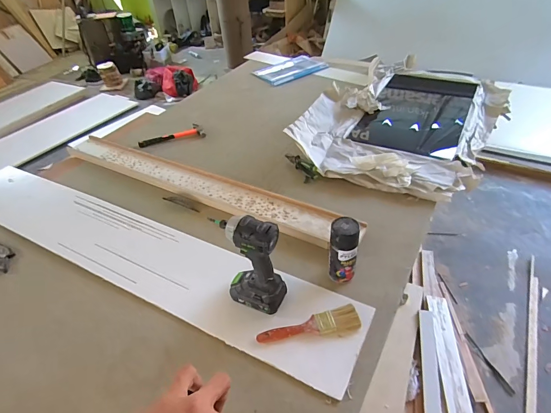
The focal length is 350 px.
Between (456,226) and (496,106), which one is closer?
(496,106)

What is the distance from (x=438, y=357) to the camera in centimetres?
139.7

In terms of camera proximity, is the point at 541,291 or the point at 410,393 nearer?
the point at 410,393

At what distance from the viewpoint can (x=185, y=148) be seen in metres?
1.326

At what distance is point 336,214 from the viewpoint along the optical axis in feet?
3.207

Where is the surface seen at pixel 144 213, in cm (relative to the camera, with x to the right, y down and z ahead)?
(-40.6, 2.2, 109.1)

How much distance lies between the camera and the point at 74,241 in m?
0.978

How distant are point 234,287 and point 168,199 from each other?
1.444ft

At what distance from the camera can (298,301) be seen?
798mm

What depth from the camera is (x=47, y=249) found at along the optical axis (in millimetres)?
964

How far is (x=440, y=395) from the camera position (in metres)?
1.292

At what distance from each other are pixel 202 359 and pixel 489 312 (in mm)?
1383

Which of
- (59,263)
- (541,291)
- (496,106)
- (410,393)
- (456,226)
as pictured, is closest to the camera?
(59,263)

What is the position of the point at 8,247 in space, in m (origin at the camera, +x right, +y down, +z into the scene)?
(-0.736, 0.112, 0.973)

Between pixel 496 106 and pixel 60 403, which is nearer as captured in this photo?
pixel 60 403

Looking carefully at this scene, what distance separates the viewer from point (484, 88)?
1492mm

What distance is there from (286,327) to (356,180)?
538 millimetres

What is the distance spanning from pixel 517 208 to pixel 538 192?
8.31 inches

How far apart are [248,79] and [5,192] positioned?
1096mm

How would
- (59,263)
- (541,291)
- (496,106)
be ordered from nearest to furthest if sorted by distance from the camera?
(59,263), (496,106), (541,291)

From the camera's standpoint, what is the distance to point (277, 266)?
3.043 feet

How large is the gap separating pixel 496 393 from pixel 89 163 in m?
1.710

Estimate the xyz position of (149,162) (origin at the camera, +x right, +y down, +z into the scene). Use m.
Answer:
(-0.436, -0.153, 1.219)
